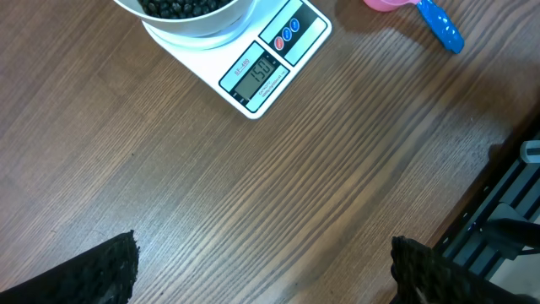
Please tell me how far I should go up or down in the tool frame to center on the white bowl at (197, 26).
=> Up: 66 mm.
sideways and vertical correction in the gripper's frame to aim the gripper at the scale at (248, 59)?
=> Left: 26 mm, up: 30 mm.
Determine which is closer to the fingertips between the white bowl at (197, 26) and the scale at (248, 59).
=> The white bowl.
